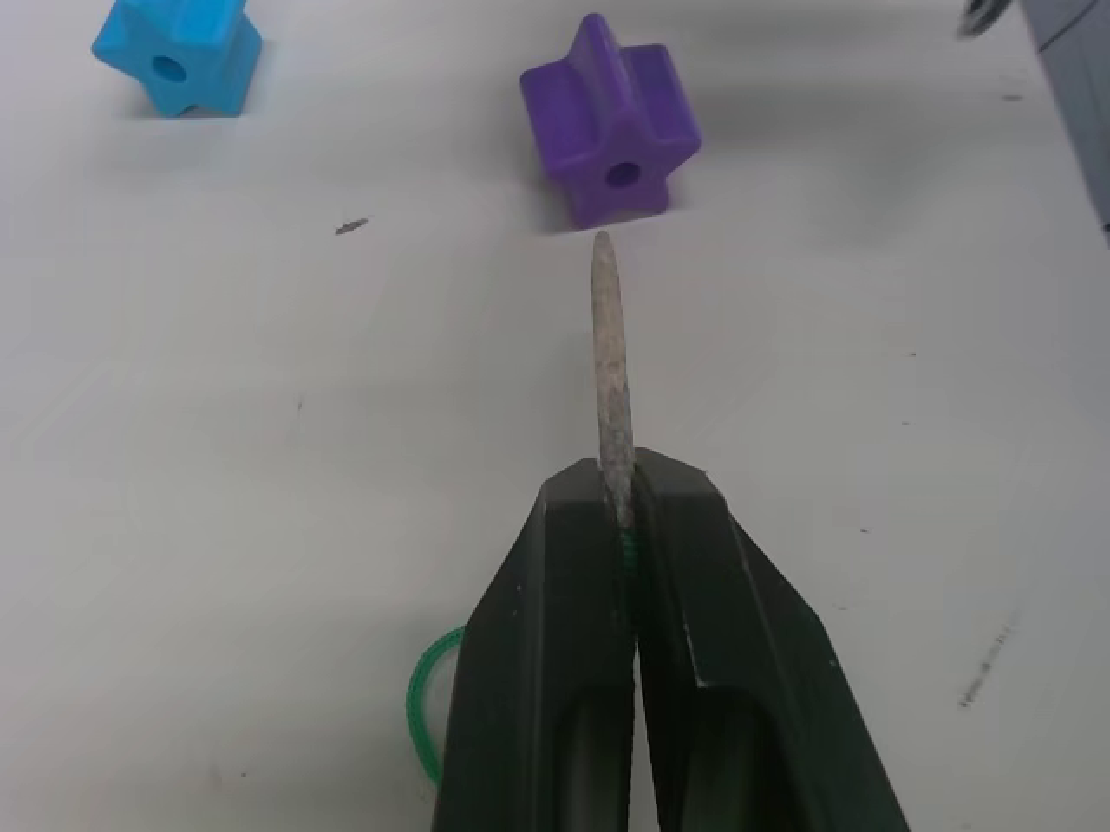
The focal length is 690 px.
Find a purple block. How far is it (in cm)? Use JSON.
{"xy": [614, 125], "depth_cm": 13.0}
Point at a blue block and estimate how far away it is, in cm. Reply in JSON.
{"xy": [191, 51], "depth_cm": 16.0}
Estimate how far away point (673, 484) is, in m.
0.08
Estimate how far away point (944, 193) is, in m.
0.15
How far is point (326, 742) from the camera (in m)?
0.11
